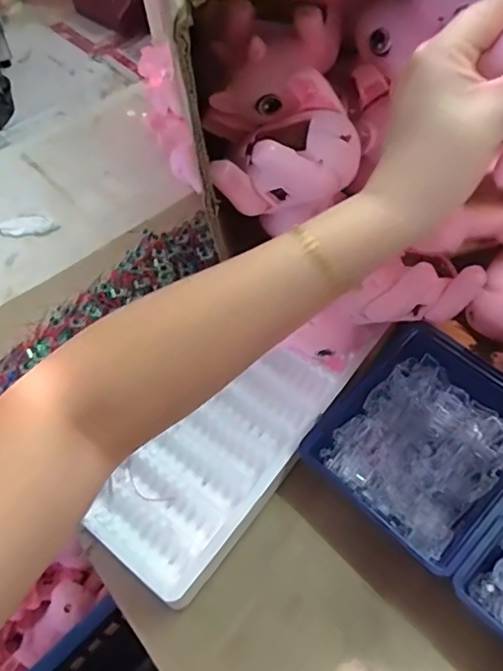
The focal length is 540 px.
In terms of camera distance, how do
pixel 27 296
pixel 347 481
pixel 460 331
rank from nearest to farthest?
pixel 347 481 < pixel 460 331 < pixel 27 296

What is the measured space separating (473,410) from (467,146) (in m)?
0.281

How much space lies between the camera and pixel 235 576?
1.488 ft

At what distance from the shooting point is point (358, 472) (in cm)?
44.6

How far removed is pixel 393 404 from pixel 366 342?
0.063 meters

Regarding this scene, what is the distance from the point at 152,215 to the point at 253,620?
473mm

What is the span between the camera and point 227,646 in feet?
1.401

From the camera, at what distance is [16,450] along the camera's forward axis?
0.257 meters

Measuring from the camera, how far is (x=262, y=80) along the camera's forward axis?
0.398 meters

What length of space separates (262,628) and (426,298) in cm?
29.1

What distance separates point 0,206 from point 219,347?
56.3 centimetres

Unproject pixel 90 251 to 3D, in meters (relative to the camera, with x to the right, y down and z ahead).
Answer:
(-0.202, -0.107, 0.669)

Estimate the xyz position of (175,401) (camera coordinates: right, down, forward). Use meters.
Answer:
(-0.042, 0.036, 0.298)

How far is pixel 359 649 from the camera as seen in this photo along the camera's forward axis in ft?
1.349

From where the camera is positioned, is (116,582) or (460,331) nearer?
(116,582)

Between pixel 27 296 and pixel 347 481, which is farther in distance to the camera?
pixel 27 296

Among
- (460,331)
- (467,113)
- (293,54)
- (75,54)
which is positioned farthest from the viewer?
(75,54)

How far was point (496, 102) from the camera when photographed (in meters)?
0.248

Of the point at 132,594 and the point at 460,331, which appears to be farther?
the point at 460,331

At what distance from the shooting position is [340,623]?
0.421 metres

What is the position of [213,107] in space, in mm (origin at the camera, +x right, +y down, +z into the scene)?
(-31, -185, 429)

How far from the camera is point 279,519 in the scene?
0.469 m

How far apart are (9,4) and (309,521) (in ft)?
3.670
